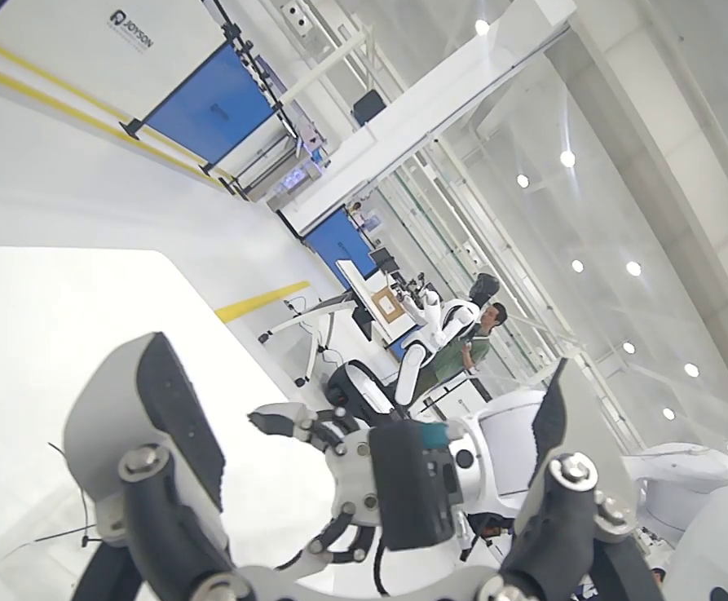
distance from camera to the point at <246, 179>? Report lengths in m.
4.795 m or so.
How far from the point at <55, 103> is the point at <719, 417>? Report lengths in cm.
About 732.9 cm apart.
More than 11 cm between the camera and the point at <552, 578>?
No
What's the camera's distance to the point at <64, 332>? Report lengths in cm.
Approximately 42.6 cm.
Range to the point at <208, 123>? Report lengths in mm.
I'd say 3611 mm.
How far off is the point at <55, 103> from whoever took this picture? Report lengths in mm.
Roughly 2280 mm.
